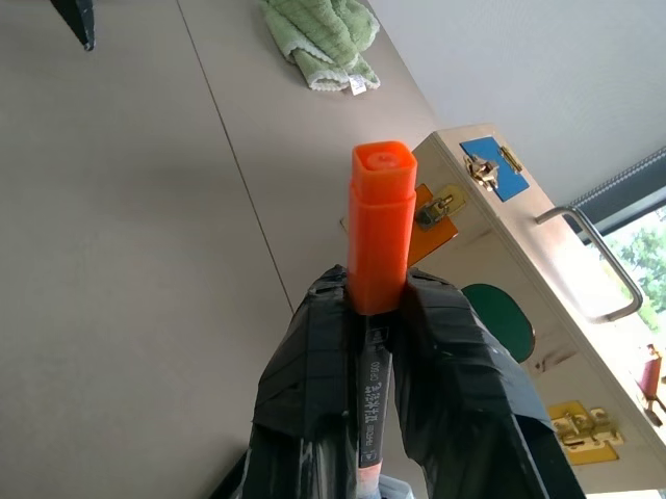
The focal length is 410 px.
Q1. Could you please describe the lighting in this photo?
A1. The scene is lit by soft daylight, with a bright window at the right edge.

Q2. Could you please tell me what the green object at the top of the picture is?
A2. A crumpled cloth or small towel.

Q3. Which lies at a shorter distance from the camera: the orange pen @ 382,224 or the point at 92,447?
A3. The closer one is the orange pen @ 382,224.

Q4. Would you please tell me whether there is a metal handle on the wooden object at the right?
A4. Yes, there is.

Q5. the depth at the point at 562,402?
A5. That's 292 millimetres.

